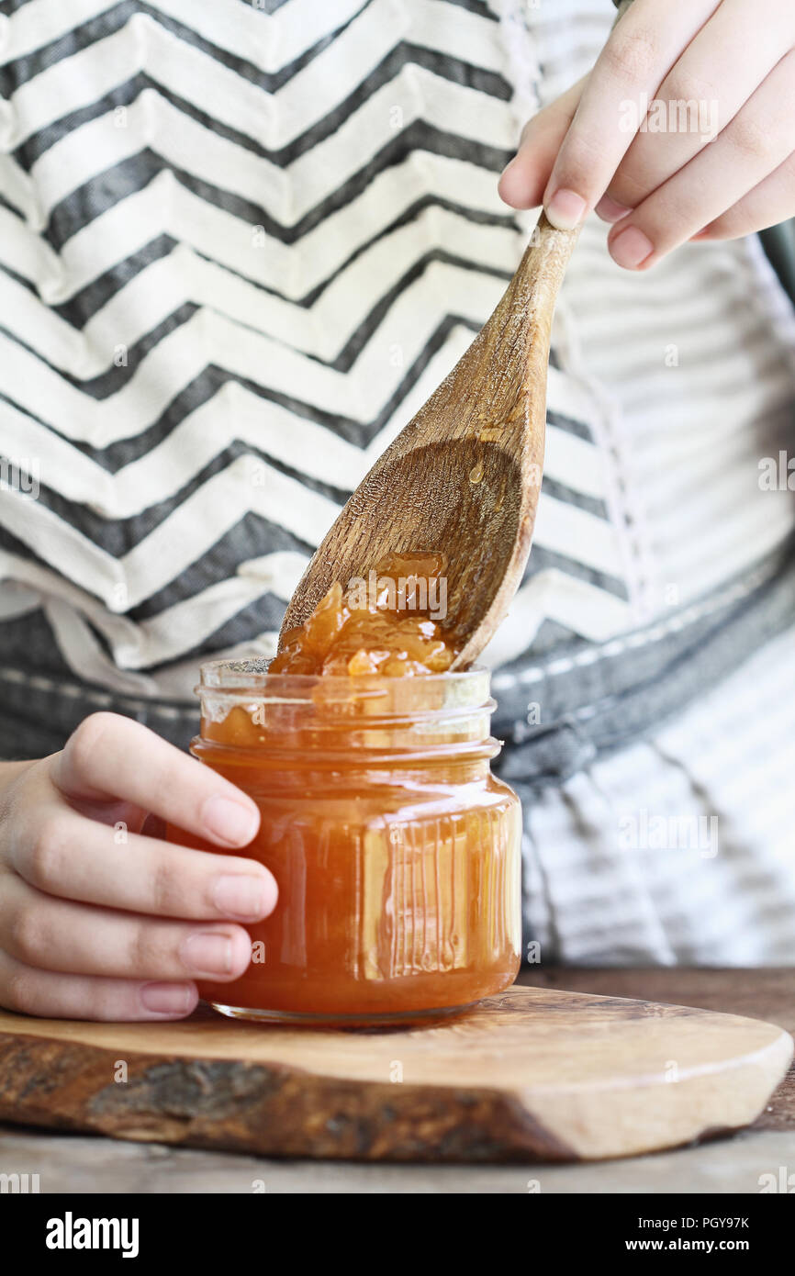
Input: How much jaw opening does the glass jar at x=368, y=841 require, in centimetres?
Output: 7.3cm
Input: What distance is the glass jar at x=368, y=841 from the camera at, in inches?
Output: 14.5in
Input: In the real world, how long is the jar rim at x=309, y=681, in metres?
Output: 0.063m
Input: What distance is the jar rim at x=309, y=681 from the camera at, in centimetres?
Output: 37.6cm
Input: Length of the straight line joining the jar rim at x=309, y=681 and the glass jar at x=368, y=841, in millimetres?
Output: 36mm
